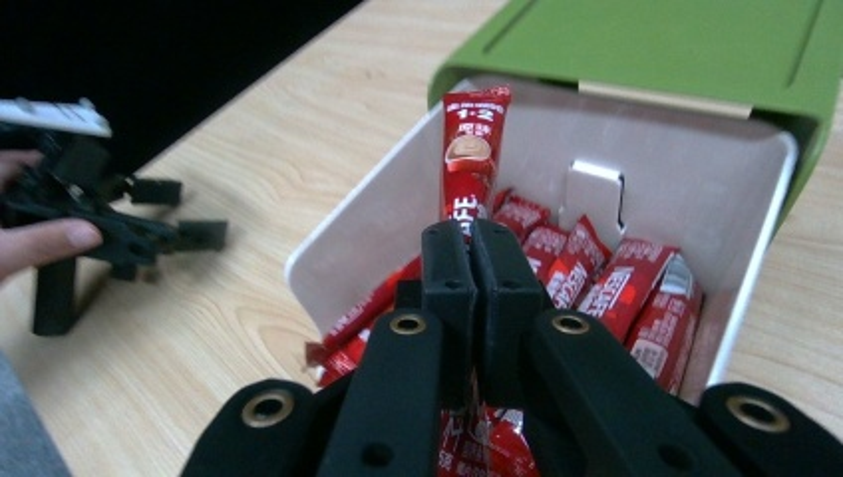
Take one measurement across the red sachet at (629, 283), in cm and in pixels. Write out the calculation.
True span ~ 2.2 cm
Opposite edges: (605, 269), (650, 295)
Apparent span = sqrt((650 - 605)**2 + (295 - 269)**2) = 52 px
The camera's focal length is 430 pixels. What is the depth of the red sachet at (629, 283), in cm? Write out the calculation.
Distance = focal length * true span / apparent span = 430 * 2.2 / 52 = 18.2 cm
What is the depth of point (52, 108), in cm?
27.0
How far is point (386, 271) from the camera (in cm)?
20.8
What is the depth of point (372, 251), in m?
0.195
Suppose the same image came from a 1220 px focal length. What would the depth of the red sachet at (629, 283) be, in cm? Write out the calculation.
Distance = focal length * true span / apparent span = 1220 * 2.2 / 52 = 51.6 cm
